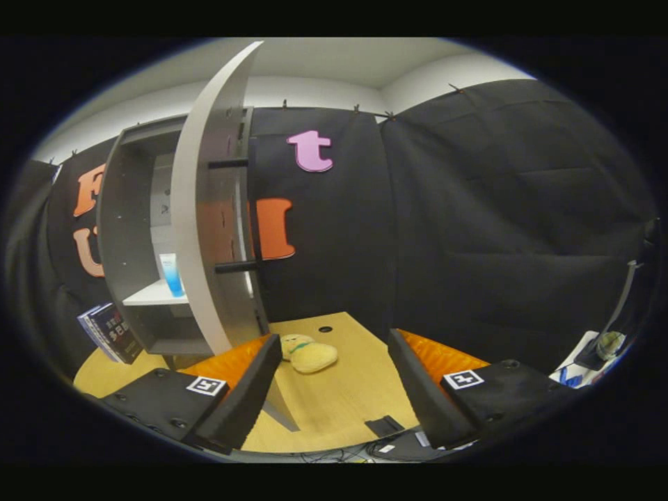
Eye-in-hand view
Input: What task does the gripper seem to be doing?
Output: reaching for a yellow soft toy
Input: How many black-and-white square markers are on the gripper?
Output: two
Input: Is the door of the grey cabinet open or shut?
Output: The cabinet door is open.
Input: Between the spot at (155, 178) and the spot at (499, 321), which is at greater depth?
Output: The spot at (499, 321)
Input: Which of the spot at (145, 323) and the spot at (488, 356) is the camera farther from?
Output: The spot at (488, 356)
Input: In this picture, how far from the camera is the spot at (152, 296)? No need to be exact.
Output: ~0.48 metres
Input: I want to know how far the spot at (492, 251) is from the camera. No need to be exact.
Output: ~0.80 metres
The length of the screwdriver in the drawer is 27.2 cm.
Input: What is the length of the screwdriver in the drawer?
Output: 27.2 cm
